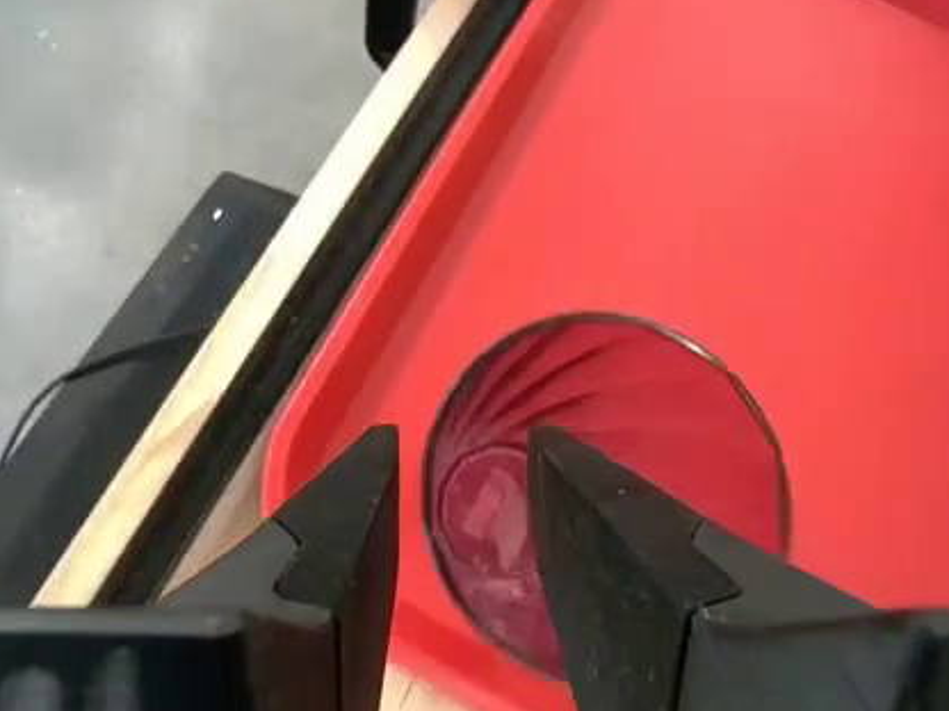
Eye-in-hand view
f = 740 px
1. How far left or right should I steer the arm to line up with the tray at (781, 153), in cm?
18.7 cm right
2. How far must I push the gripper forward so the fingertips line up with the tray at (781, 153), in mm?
299 mm
